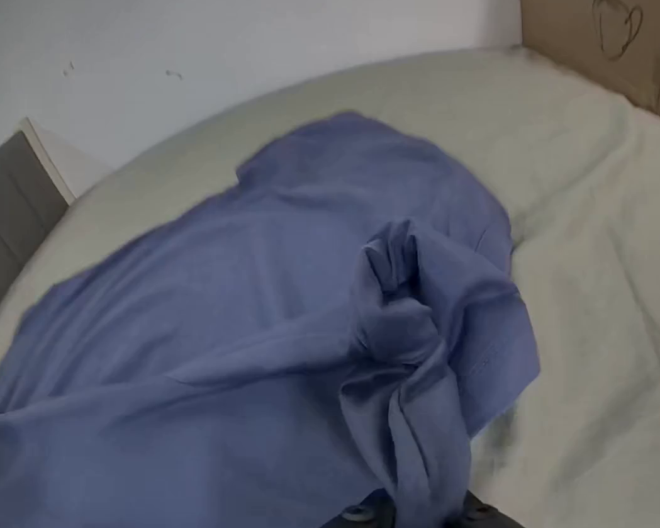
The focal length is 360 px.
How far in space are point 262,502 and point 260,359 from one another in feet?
0.245

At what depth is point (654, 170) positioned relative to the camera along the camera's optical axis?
0.713ft

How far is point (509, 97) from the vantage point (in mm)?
415

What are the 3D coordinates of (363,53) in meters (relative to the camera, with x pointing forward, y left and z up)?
(0.863, -0.055, 0.559)

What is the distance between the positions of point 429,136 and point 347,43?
0.667 m

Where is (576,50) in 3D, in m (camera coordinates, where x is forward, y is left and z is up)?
(0.499, -0.418, 0.438)

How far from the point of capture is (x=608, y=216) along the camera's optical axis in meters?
0.192

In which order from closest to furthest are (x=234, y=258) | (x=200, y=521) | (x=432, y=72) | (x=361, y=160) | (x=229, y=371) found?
(x=200, y=521) < (x=229, y=371) < (x=234, y=258) < (x=361, y=160) < (x=432, y=72)

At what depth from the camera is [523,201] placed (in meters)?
0.228

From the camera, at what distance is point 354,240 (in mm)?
246

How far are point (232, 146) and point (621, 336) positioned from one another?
582mm

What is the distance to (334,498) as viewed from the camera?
128 mm

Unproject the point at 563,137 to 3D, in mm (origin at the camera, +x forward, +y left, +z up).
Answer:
(291, -217, 138)

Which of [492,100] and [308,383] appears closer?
[308,383]

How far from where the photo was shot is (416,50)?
2.750ft

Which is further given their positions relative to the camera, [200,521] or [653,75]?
[653,75]

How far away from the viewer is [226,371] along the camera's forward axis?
19.3 centimetres

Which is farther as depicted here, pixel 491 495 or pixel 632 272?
pixel 632 272

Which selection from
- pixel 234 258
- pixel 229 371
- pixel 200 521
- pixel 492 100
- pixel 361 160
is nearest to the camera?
pixel 200 521

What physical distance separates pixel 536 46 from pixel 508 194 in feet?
2.424

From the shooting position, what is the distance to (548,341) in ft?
0.468

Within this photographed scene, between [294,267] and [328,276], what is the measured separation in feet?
0.110

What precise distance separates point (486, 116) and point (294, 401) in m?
0.370
